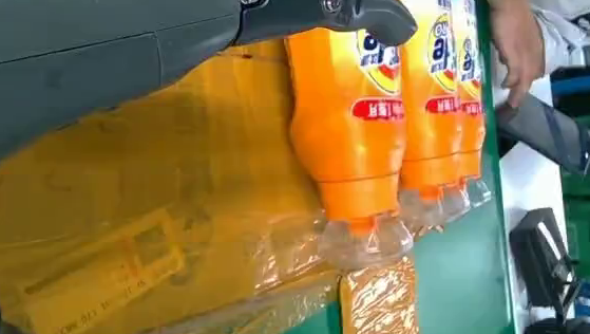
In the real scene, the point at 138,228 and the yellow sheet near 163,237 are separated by 16mm, point to point.
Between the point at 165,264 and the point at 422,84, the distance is 243mm.
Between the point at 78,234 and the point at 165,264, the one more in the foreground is the point at 78,234.
